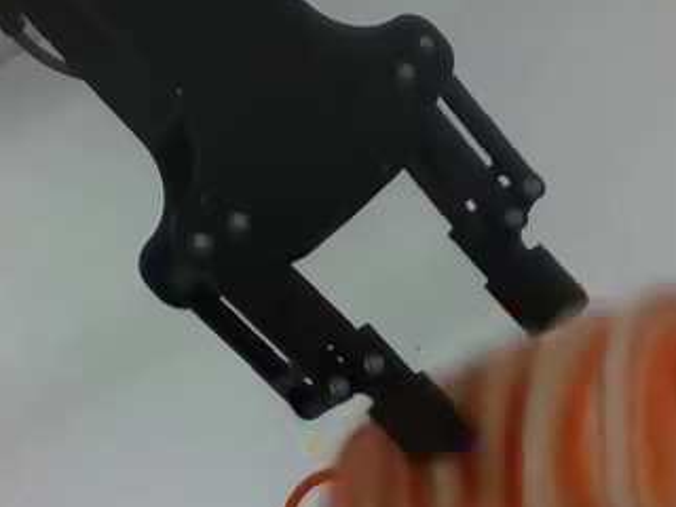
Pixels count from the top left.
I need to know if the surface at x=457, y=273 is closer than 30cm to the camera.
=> No
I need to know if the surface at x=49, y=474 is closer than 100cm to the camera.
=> Yes
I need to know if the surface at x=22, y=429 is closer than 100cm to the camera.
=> Yes
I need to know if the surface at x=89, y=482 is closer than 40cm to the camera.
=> No
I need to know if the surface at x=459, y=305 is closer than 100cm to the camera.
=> Yes
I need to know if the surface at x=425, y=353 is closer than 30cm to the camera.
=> No
